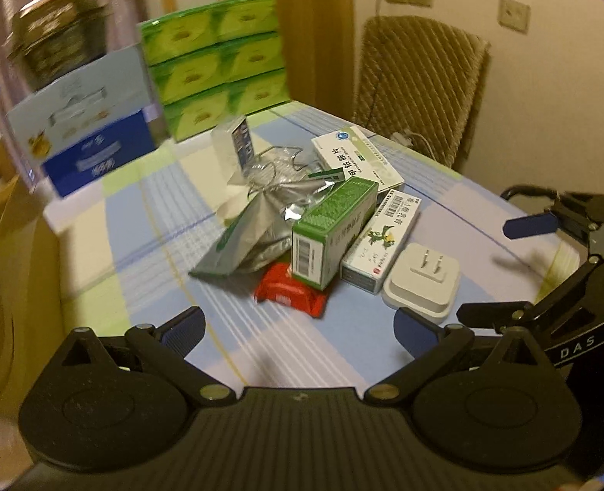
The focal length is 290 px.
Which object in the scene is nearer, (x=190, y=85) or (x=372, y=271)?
(x=372, y=271)

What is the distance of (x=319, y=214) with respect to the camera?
23.0cm

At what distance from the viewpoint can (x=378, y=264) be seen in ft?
0.810

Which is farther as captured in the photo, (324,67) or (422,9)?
(324,67)

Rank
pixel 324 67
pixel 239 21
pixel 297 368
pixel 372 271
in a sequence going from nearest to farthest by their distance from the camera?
pixel 297 368, pixel 372 271, pixel 239 21, pixel 324 67

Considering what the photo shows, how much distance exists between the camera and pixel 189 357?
223 millimetres

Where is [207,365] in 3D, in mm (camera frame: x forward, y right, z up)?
(219, -79, -101)

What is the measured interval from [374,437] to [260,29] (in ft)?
1.986

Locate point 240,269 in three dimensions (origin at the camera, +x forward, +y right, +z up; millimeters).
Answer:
(243, -52, -21)

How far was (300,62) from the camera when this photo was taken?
79.2 centimetres

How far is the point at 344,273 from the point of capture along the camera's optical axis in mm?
261

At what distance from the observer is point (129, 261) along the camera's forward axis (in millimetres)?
302

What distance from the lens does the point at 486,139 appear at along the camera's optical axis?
27.76 inches

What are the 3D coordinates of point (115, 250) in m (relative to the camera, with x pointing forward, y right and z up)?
(0.315, -0.239, -0.008)

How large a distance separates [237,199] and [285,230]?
114mm

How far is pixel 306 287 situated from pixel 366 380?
94mm

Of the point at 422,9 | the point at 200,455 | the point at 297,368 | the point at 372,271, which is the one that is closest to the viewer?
the point at 200,455

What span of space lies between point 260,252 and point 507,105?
0.800 meters

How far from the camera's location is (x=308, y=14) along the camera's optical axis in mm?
688

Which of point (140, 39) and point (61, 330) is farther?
point (140, 39)

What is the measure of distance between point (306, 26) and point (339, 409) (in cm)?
97.5

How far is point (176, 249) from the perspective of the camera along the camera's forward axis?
1.025ft

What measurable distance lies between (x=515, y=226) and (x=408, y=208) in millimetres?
119
